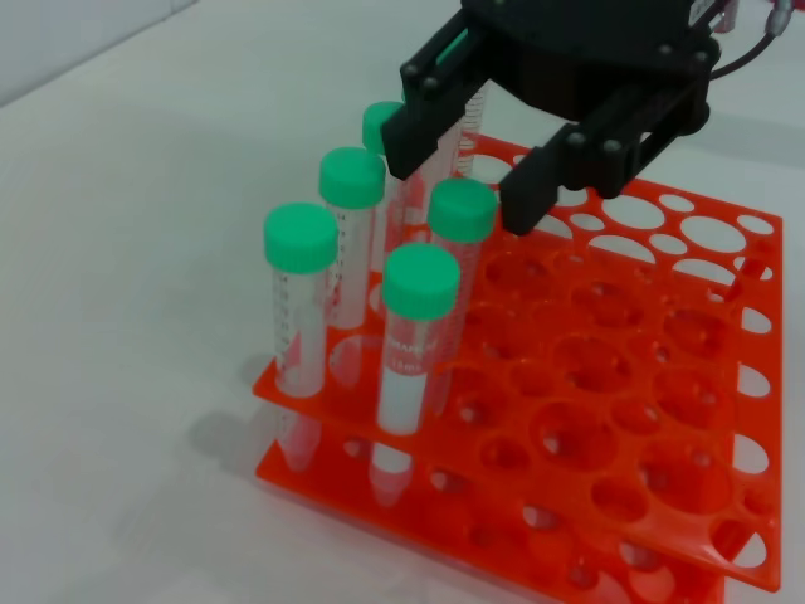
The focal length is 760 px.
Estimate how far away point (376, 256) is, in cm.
29.8
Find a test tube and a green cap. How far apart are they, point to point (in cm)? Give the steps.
Test tube: at (299, 232), depth ~ 21.2 cm
Green cap: at (420, 276), depth ~ 20.4 cm
Difference in the image plane ~ 3.5 cm
Depth difference = 21.2 - 20.4 = 0.8 cm
Distance = sqrt(difference in the image plane**2 + depth difference**2) = sqrt(3.5**2 + 0.8**2) = 3.6 cm
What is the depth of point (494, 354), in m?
0.296
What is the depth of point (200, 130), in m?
0.471
